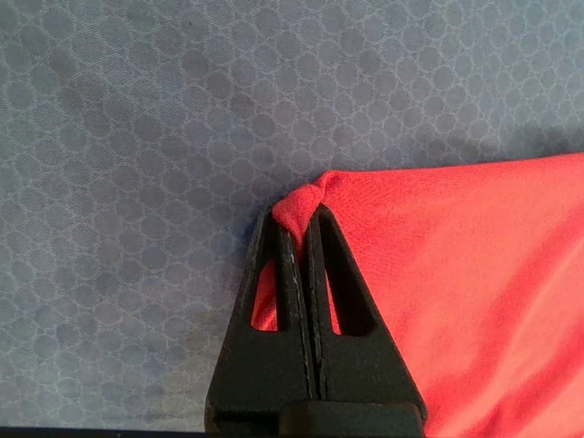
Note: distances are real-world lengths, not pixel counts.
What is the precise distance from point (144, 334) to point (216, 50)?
8.3cm

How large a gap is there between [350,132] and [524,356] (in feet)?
0.450

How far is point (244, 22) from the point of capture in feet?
0.334

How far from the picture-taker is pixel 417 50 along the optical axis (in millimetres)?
122

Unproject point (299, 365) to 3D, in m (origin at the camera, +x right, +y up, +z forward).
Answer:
(0.001, -0.029, 0.077)

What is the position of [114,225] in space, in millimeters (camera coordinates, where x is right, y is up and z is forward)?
(-48, -2, 105)

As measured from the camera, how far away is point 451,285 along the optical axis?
152 millimetres

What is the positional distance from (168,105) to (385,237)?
0.079 m

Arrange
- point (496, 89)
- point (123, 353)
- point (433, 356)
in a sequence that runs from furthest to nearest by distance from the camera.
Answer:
1. point (433, 356)
2. point (496, 89)
3. point (123, 353)

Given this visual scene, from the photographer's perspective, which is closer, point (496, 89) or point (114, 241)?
point (114, 241)

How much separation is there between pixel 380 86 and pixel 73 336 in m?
0.117

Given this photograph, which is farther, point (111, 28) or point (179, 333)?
point (179, 333)

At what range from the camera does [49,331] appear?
109 mm

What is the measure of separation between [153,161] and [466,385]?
0.153 metres

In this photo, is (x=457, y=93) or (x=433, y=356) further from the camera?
(x=433, y=356)

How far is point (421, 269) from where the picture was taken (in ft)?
0.471

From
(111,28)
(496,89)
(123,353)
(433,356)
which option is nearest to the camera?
(111,28)

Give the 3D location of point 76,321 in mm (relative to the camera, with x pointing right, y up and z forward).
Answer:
(-63, -30, 110)

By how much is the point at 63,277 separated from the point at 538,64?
0.167 m

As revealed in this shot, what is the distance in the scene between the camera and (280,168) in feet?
0.378

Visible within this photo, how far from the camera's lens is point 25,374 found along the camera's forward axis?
112 millimetres

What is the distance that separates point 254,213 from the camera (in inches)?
4.55

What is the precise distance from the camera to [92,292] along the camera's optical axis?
0.355 feet
